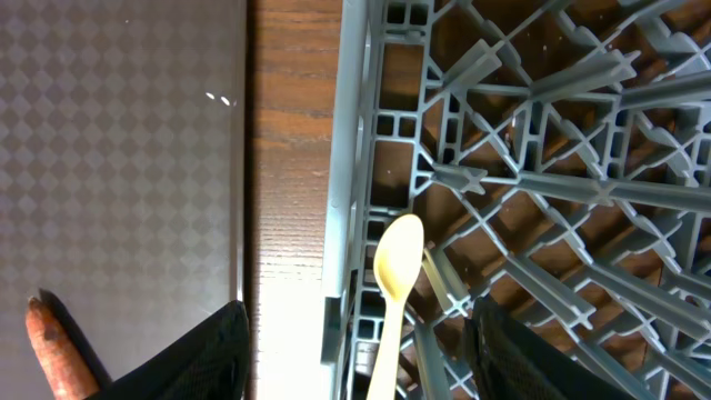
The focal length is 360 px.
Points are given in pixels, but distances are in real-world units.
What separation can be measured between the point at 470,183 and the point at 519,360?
96 mm

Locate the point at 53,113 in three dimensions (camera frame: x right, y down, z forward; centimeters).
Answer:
(-21.1, -6.0, 25.2)

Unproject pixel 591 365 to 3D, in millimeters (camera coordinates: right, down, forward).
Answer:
(146, 102, 217)

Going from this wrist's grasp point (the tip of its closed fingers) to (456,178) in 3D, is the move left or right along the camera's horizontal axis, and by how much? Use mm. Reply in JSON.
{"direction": "right", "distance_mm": 52}

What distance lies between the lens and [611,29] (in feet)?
0.695

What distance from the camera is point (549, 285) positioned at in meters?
0.177

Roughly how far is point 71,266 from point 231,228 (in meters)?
0.127

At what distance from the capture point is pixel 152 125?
0.815ft

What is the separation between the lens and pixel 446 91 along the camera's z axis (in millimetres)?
212

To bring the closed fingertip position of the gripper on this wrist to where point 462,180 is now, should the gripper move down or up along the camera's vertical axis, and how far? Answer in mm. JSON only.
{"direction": "up", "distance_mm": 43}

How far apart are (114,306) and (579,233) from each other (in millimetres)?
334

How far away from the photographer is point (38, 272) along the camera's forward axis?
10.51 inches

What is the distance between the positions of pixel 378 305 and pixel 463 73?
0.154 metres

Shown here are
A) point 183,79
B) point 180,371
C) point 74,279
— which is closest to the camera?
point 180,371

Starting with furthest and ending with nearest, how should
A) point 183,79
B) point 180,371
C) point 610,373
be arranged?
point 183,79, point 610,373, point 180,371

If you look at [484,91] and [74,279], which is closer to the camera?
[484,91]

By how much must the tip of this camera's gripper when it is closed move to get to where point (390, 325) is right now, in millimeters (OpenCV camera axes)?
(24, 44, 128)

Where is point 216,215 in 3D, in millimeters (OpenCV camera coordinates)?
(-96, 12, 253)

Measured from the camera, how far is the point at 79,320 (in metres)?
0.269

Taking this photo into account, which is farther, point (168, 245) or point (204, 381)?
point (168, 245)

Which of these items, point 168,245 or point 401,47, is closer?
point 401,47

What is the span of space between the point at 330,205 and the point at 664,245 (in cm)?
20.6

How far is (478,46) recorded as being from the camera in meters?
0.147

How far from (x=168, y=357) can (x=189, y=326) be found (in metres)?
0.228

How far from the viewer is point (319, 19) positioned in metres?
0.234

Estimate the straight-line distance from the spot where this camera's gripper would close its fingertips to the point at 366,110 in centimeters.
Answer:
10.6

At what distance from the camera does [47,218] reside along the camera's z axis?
0.261 m
